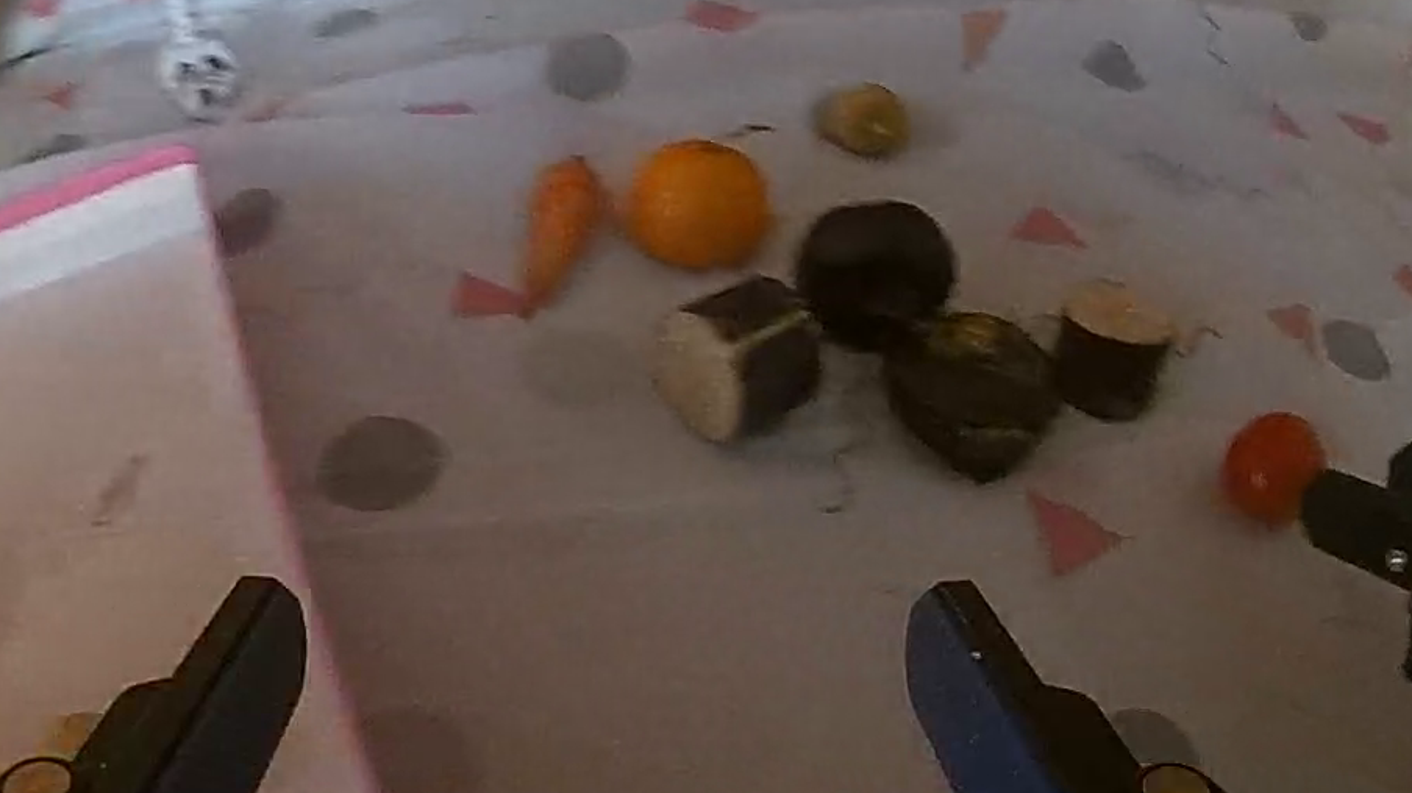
The actual distance between the carrot located at (563, 216) and the orange fruit located at (692, 202) is close to 3.9 centimetres.
The orange fruit located at (692, 202) has a width of 4.0 centimetres.
